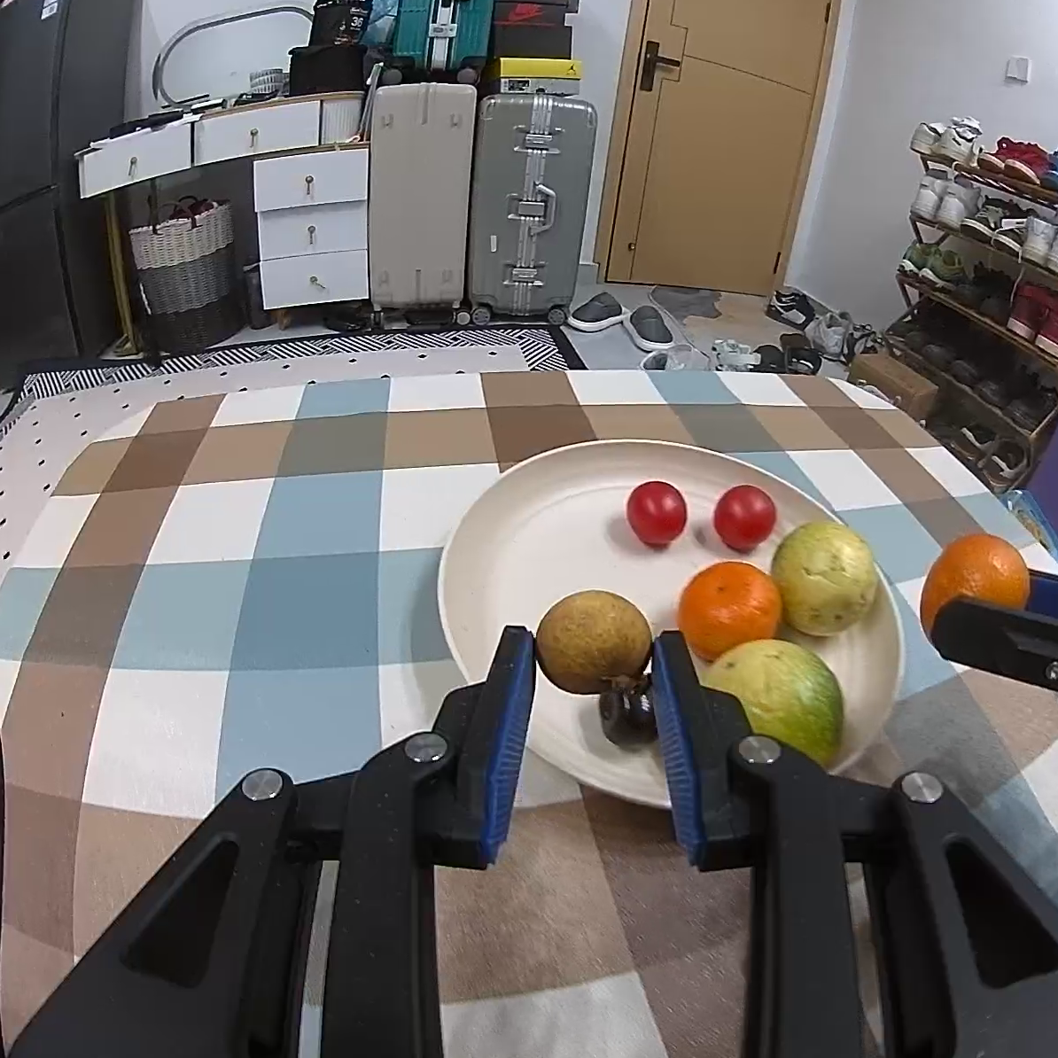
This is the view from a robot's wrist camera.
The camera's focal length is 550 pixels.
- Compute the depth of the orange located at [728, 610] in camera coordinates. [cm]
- approx. 19.5 cm
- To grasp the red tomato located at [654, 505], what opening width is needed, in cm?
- approx. 3.0 cm
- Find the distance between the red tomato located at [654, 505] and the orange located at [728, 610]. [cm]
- approx. 7.1 cm
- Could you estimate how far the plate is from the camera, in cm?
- approx. 25.6 cm
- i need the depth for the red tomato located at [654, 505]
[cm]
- approx. 25.1 cm
